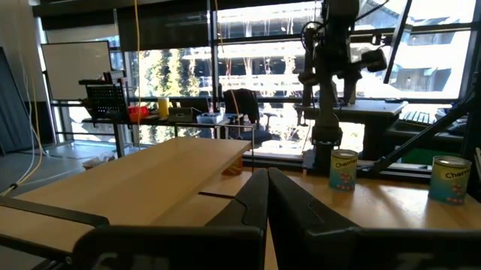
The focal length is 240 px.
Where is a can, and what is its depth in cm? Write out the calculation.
Position in the image: (452, 168)
Opposite edges: (446, 203), (452, 156)
Size in pixels = sqrt((452 - 446)**2 + (203 - 156)**2) = 47 px
Actual size ~ 10.9 cm
Depth = focal length * actual size / size in pixels = 240 * 10.9 / 47 = 55.7 cm
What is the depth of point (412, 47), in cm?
276.3
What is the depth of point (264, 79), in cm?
305.3
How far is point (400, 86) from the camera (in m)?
2.854
